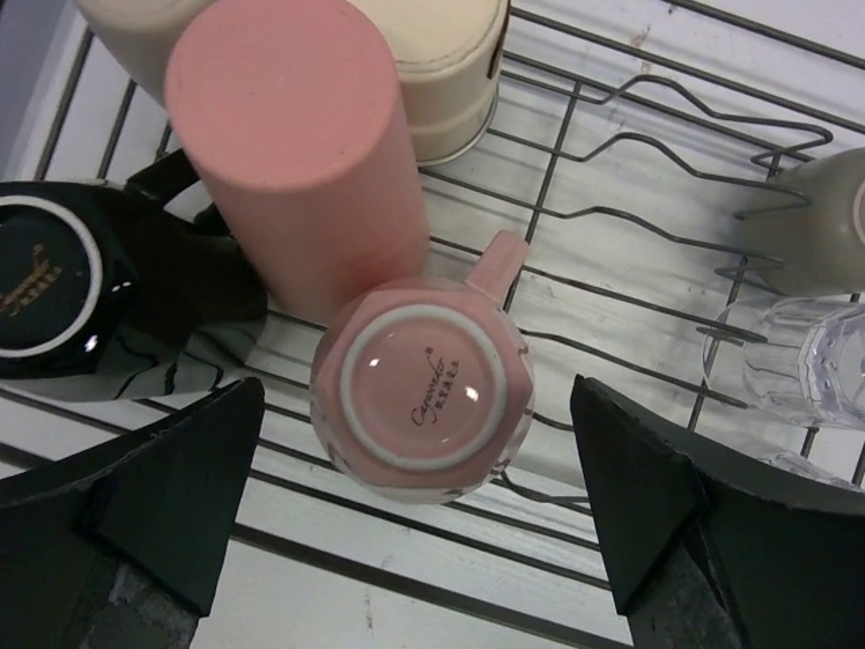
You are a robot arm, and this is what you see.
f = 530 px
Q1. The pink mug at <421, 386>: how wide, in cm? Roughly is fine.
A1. About 6 centimetres across.

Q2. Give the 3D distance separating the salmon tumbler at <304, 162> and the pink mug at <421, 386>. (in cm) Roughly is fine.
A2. I get 7 centimetres.

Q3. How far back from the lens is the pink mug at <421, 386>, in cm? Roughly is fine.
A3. The camera is 15 centimetres from the pink mug at <421, 386>.

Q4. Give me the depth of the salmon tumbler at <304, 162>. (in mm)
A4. Roughly 134 millimetres from the viewpoint.

